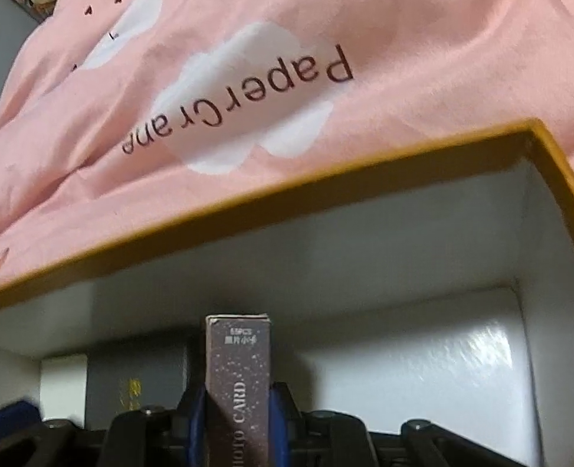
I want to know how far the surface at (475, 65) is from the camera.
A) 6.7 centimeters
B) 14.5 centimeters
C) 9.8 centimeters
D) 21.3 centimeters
D
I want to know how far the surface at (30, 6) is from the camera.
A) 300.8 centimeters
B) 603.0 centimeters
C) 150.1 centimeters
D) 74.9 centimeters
C
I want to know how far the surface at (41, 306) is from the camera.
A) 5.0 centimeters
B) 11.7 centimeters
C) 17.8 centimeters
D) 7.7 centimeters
C
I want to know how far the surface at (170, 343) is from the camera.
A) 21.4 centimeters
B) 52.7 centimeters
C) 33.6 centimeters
A
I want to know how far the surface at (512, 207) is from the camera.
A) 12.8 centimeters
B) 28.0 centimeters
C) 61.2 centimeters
A
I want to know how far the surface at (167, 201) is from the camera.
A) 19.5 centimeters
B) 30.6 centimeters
B
